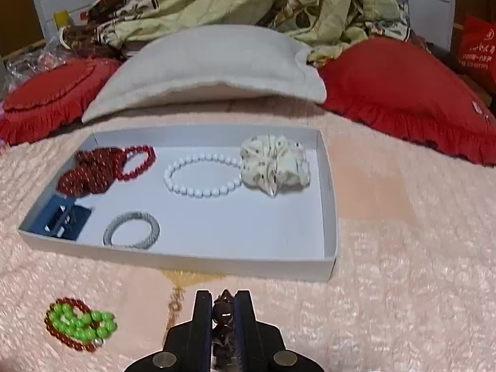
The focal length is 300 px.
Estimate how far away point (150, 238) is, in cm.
29.4
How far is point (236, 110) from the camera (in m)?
0.475
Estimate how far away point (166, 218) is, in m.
0.315
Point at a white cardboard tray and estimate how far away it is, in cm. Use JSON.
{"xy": [243, 232], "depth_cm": 29.2}
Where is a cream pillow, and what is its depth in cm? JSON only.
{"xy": [208, 63], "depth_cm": 42.5}
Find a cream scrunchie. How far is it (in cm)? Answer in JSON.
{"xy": [274, 162], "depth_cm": 30.3}
